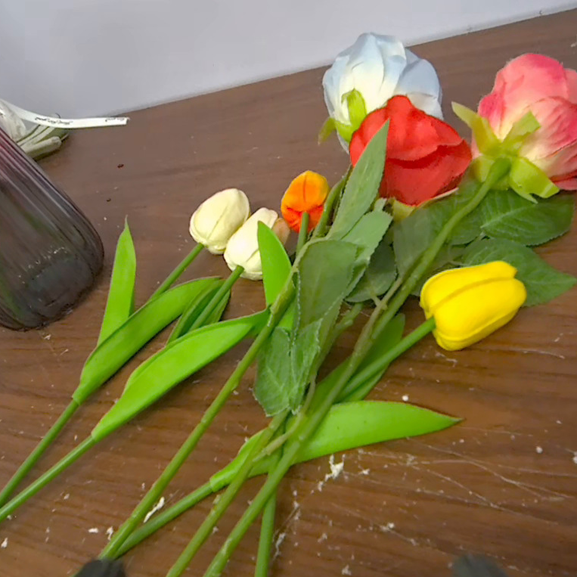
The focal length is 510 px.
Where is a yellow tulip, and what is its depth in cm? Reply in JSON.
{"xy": [472, 298], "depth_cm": 22.6}
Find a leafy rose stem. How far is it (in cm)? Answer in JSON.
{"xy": [311, 420], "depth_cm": 23.1}
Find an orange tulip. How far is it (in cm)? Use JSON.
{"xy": [305, 193], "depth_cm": 32.8}
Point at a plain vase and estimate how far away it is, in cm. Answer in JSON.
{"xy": [13, 241], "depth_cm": 35.3}
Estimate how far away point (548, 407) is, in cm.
21.3
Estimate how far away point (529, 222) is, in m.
0.273
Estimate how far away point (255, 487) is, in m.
0.237
